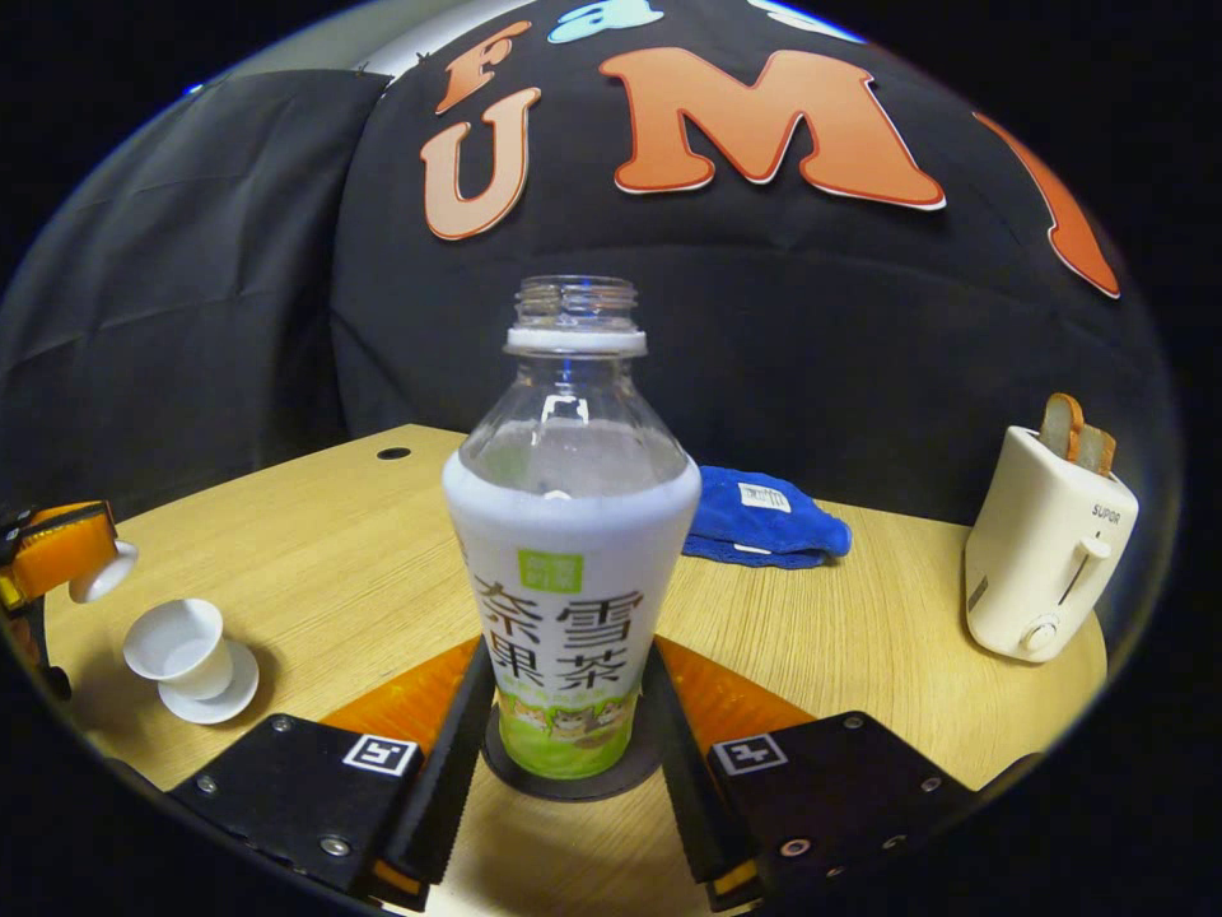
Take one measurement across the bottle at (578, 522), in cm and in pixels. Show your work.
Real size: about 5.0 cm
Edge pixels: (461, 549), (697, 496)
Size in the image = sqrt((697 - 461)^2 + (549 - 496)^2) = 242 px
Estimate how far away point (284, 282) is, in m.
0.572
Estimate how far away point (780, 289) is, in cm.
30.7
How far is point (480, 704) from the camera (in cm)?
10.2
